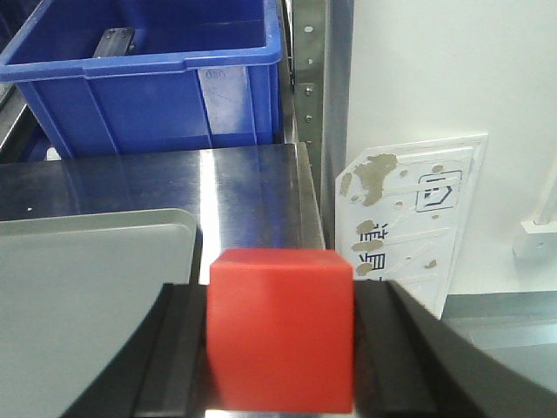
Q1. How far is the spot at pixel <392, 152> from where the picture was taken?
A. 1.790 m
B. 0.877 m
C. 0.210 m
D. 0.429 m
A1. B.

Q2. How much deeper does the spot at pixel <112, 297> sit in the image than the spot at pixel <118, 393>?
A. 0.995 m
B. 0.581 m
C. 0.339 m
A2. C.

Q3. Let me check the distance from the spot at pixel <112, 297> to the spot at pixel <534, 304>.
A. 1.281 m
B. 0.608 m
A3. A.

Q4. Can you tell me whether the spot at pixel <434, 272> or the spot at pixel <248, 31> is closer to the camera?
A. the spot at pixel <434, 272>
B. the spot at pixel <248, 31>
A4. B.

Q5. Of the spot at pixel <534, 304> and the spot at pixel <64, 309>, which is a longer way from the camera?
A. the spot at pixel <64, 309>
B. the spot at pixel <534, 304>
A5. B.

Q6. Kindly provide the distance between the spot at pixel <392, 152> and the spot at pixel <118, 393>.
A. 0.849 m
B. 1.543 m
A6. A.

Q7. What is the distance between the spot at pixel <248, 31> and the spot at pixel <434, 272>, measured point to point?
A. 0.743 m
B. 0.249 m
C. 0.430 m
A7. A.

